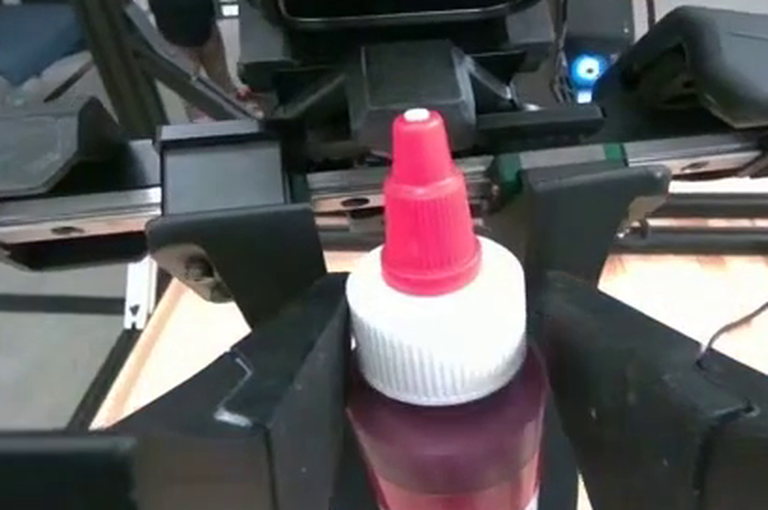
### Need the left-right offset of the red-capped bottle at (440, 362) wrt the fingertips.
left: 0.5 cm

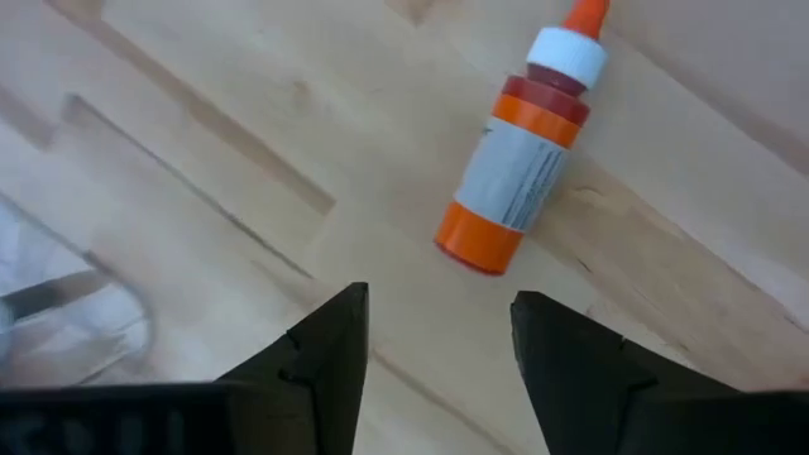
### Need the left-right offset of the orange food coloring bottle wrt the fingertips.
right: 3.2 cm

